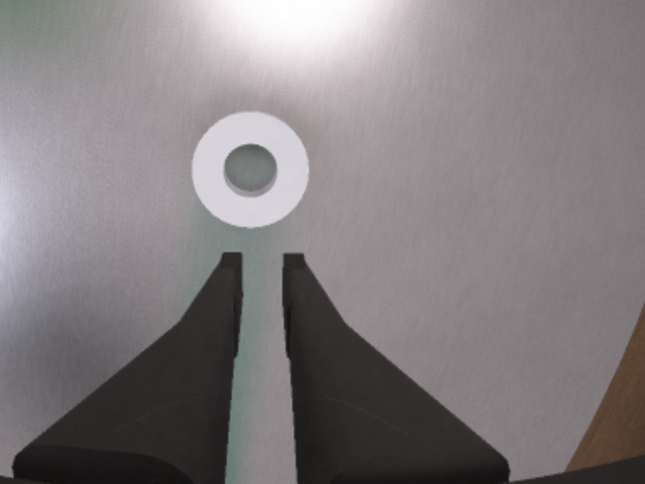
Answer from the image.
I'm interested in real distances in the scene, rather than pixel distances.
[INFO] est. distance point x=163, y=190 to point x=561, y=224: 28 centimeters
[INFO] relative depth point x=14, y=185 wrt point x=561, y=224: -6 centimeters
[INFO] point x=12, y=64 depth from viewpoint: 27 centimeters
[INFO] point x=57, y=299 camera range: 32 centimeters
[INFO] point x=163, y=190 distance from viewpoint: 31 centimeters
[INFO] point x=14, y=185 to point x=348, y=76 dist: 23 centimeters
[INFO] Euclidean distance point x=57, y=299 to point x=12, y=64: 16 centimeters
